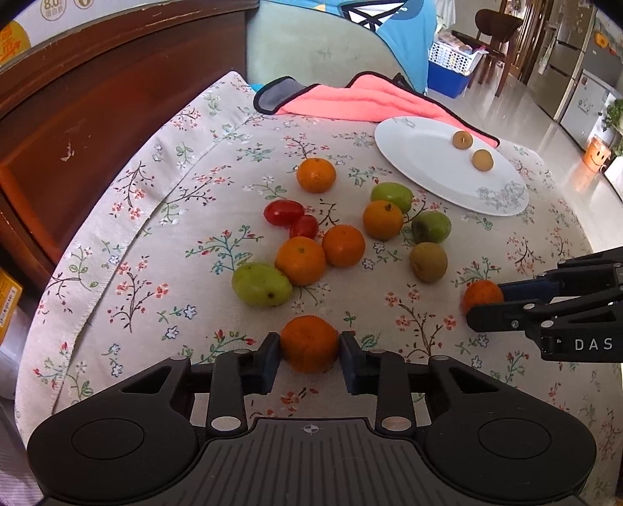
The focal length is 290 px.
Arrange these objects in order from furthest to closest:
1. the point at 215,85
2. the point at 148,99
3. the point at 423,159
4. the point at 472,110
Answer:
the point at 472,110 → the point at 215,85 → the point at 423,159 → the point at 148,99

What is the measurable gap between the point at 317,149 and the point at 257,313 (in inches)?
7.84

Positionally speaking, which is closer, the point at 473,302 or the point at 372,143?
the point at 473,302

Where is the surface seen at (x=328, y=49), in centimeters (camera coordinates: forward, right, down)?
(38.1, 2.6, -36.4)

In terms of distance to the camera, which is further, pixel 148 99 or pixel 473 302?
pixel 148 99

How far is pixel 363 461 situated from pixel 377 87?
0.445 meters

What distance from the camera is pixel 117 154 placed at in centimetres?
21.8

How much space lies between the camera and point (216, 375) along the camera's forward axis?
8.3 centimetres

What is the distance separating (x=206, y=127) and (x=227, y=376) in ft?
1.005

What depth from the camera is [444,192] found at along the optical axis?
0.845ft

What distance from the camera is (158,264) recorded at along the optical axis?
198mm

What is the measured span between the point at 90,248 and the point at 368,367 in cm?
21.5

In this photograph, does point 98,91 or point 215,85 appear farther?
point 215,85

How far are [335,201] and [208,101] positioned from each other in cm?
21.9

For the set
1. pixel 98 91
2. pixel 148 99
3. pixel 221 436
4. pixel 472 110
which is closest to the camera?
pixel 221 436

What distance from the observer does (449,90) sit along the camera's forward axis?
1416 millimetres

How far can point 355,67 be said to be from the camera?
0.397m

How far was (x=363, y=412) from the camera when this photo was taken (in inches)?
5.93

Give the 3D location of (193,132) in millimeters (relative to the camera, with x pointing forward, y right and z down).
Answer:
(281, -134, -154)

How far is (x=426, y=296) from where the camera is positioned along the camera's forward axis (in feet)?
0.650

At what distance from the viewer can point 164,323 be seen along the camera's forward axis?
172 millimetres

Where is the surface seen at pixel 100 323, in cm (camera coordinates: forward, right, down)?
(16.5, -15.2, 3.9)

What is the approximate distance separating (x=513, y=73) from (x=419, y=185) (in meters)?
4.800
